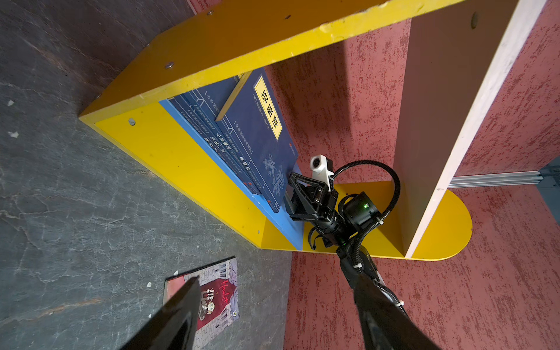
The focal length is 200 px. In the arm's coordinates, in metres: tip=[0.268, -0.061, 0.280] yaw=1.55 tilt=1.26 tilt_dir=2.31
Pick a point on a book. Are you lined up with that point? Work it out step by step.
Book: pixel (218, 310)
Where the gripper would land if it went straight down: (25, 258)
Offset right in the image ≈ 0.303 m
Offset up in the image ≈ -0.135 m
Image right, in the arm's axes = (cos(yaw), sin(yaw)) = (cos(1.55), sin(1.55)) = (0.021, 1.000)
Image up, in the arm's axes = (-sin(yaw), cos(yaw)) = (-1.000, 0.021)
Move = offset right × image right + offset up × image up = 0.303 × (0.021, 1.000) + (-0.135) × (-1.000, 0.021) = (0.141, 0.300) m
New position = tip + move = (0.268, -0.061) + (0.141, 0.300) = (0.409, 0.239) m
Distance to move = √(0.141² + 0.300²) = 0.331 m
Lined up (within 0.02 m)? 0.331 ≥ 0.02, so no
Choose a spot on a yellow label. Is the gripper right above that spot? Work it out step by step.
Yellow label: pixel (261, 90)
Where the gripper would land if it went straight down: (25, 258)
Offset right in the image ≈ 0.127 m
Offset up in the image ≈ 0.210 m
Image right, in the arm's axes = (cos(yaw), sin(yaw)) = (cos(1.55), sin(1.55)) = (0.021, 1.000)
Image up, in the arm's axes = (-sin(yaw), cos(yaw)) = (-1.000, 0.021)
Move = offset right × image right + offset up × image up = 0.127 × (0.021, 1.000) + 0.210 × (-1.000, 0.021) = (-0.207, 0.131) m
New position = tip + move = (0.268, -0.061) + (-0.207, 0.131) = (0.061, 0.070) m
Distance to move = √((-0.207)² + 0.131²) = 0.245 m
Lined up (within 0.02 m)? 0.245 ≥ 0.02, so no
